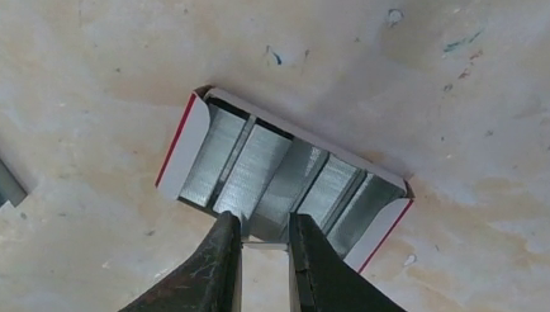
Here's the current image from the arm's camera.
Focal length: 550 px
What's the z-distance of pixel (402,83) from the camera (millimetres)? 156 mm.
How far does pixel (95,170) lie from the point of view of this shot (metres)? 0.192 m.
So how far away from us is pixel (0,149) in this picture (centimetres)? 19.4 cm.
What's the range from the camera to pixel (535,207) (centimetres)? 16.9 cm.
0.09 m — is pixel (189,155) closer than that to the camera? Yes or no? No.
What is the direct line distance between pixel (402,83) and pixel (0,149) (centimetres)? 14.0 cm.
